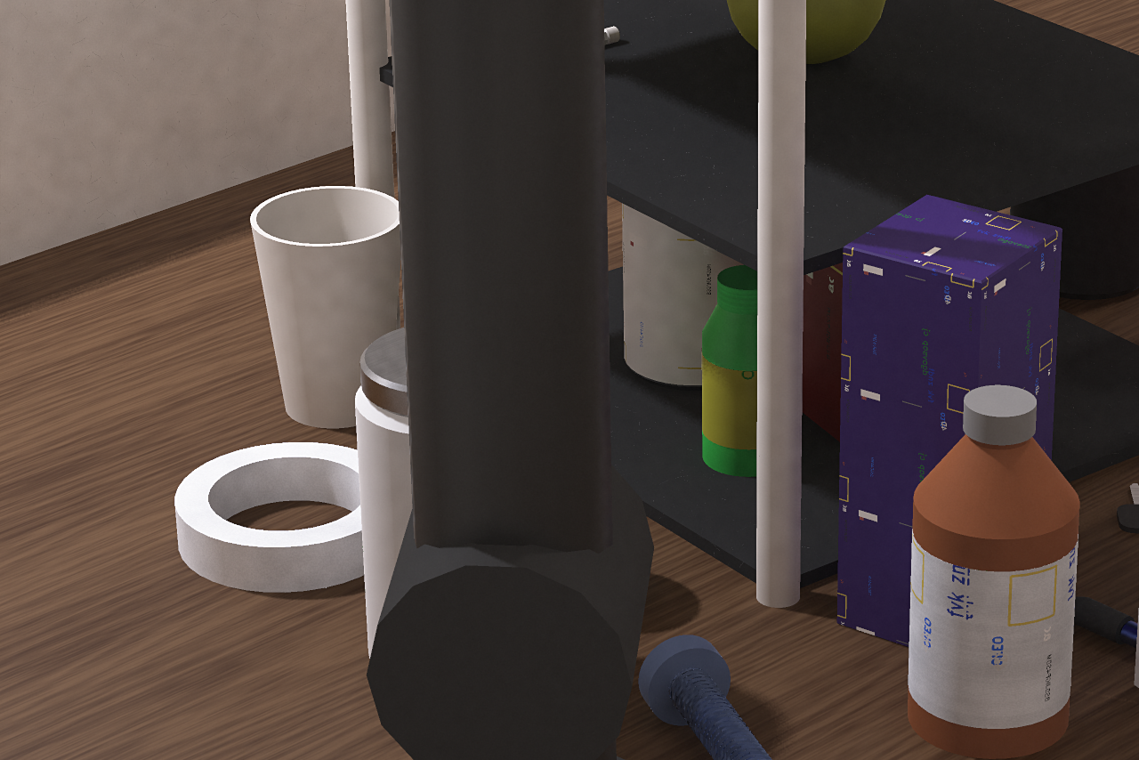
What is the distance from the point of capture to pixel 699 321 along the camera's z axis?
171.9cm

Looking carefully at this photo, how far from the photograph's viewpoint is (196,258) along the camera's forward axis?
192.5cm

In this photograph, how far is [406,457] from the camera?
1430 mm

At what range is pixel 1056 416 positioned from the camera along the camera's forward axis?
1.705 meters

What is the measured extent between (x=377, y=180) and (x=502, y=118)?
592 millimetres

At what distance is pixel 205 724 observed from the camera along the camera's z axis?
1.469 m

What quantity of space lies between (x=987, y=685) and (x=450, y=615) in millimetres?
288

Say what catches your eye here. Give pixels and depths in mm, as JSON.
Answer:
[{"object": "plug", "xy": [1105, 621], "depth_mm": 1512}, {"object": "box", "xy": [916, 368], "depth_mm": 1454}]

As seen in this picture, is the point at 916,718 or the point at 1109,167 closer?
the point at 916,718

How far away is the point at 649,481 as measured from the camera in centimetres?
165.1

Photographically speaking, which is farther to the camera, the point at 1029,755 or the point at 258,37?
the point at 258,37

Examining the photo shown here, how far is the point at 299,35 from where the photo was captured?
6.628ft

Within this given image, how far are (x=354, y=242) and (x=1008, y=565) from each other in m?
0.428

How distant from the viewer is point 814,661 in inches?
59.31

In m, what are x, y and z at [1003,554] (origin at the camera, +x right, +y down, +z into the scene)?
(0.179, 0.072, 1.388)

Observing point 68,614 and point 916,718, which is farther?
point 68,614

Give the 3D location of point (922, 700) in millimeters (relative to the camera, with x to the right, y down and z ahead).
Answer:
(151, 137, 1439)

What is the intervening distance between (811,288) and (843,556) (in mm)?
201
